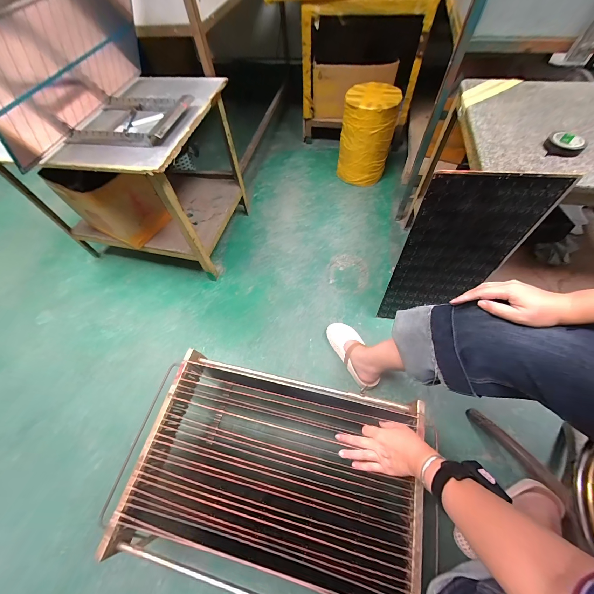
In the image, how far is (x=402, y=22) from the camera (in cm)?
113.6

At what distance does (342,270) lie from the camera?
3.348 ft

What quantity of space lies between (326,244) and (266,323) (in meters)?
0.42

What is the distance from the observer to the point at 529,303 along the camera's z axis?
0.38m

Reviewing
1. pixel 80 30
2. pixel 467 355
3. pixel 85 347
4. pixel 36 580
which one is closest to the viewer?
pixel 467 355

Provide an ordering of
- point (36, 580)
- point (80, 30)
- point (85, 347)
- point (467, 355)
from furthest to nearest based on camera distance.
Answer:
point (85, 347) → point (36, 580) → point (80, 30) → point (467, 355)

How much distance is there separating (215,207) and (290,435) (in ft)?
2.74

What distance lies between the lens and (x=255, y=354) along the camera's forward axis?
850mm

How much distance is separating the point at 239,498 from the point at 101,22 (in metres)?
1.21

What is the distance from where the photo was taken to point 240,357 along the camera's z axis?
840 mm

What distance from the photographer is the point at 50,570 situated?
0.62 m

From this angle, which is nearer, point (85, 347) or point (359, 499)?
point (359, 499)

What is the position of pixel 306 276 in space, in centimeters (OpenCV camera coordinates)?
(3.8, -8.0, 100.4)

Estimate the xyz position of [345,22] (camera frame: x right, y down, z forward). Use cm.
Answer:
(20.9, -117.1, 109.5)

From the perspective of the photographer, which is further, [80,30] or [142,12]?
[142,12]

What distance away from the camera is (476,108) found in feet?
2.04

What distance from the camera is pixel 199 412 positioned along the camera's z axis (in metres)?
0.56

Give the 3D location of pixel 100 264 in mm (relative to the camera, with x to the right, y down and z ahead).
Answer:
(-817, -135, 1067)

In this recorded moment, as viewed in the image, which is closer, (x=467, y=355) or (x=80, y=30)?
(x=467, y=355)

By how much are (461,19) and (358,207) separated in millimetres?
626

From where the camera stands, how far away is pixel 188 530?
0.46 metres

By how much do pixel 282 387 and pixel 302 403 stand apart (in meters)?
0.06

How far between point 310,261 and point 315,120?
846 mm
